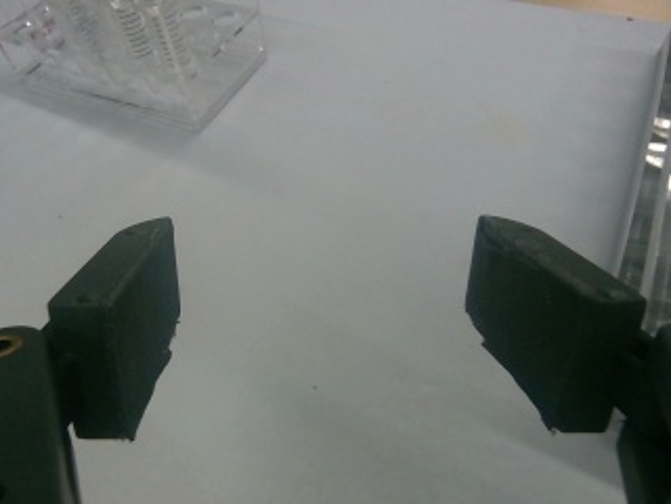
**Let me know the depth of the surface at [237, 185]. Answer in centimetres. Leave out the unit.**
23.2

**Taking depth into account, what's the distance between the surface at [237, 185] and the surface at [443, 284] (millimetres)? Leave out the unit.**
112

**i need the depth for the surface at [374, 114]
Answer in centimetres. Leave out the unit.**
26.3

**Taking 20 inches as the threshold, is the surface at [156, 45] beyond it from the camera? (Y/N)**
N

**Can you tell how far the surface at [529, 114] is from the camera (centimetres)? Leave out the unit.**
26.0

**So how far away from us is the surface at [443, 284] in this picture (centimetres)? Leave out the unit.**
19.7

